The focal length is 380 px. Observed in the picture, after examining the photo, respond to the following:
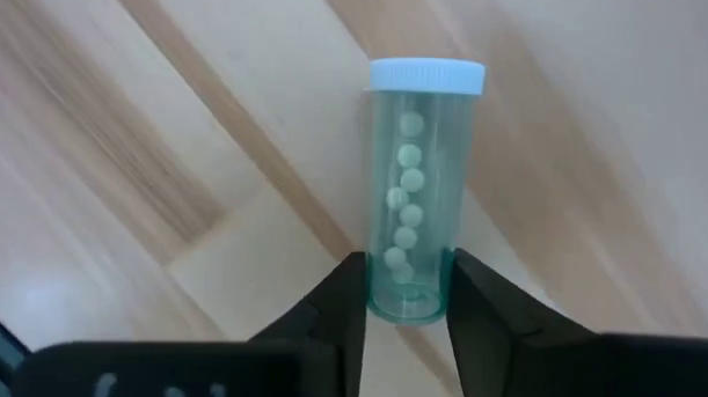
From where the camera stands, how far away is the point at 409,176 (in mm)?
89

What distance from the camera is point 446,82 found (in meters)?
0.079

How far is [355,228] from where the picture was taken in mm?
111

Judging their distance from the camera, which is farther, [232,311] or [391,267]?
[232,311]

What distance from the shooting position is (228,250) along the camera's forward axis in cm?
11.3

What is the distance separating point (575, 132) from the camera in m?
0.105

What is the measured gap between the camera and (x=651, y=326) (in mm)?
115

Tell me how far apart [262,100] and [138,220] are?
52 mm

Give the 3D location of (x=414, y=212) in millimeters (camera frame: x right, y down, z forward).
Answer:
(15, 3, 90)

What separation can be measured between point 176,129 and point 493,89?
0.294ft

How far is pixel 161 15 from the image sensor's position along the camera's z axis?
102 mm

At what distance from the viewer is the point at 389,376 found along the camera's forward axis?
4.72 inches

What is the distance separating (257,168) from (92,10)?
0.060m

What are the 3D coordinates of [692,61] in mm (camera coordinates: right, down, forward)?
(94, -38, 100)

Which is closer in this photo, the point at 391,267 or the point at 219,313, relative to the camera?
the point at 391,267

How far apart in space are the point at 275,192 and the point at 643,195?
0.109m

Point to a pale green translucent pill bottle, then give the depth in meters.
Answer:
(417, 191), 0.089 meters
